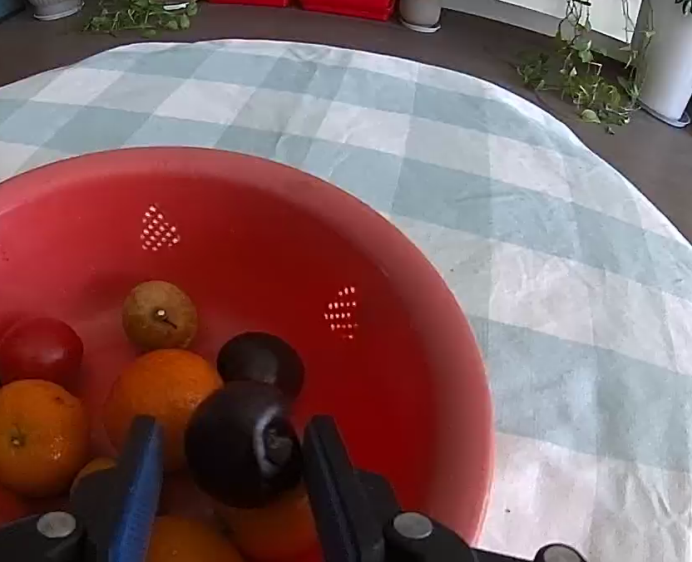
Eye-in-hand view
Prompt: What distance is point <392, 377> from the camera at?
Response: 14.7 centimeters

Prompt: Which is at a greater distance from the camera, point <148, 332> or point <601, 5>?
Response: point <601, 5>

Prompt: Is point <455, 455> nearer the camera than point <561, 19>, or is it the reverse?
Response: point <455, 455>

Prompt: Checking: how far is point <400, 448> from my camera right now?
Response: 13.2 centimeters

